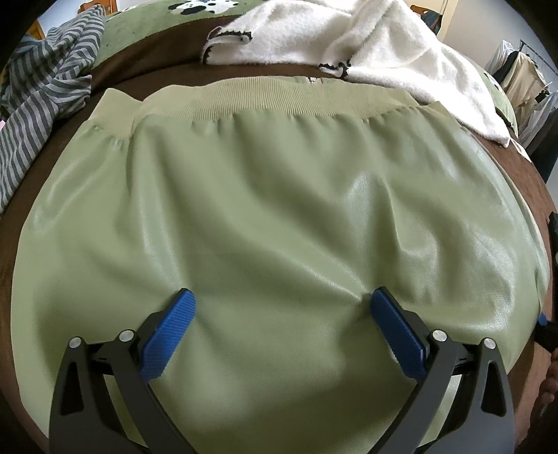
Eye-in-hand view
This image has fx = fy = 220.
Give the 3D distance separating the spot at [149, 194] and the brown bedcover located at [157, 66]. Use cm. Answer "None" if you can't see it. -> approx. 30.8 centimetres
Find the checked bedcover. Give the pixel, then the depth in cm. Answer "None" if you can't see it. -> None
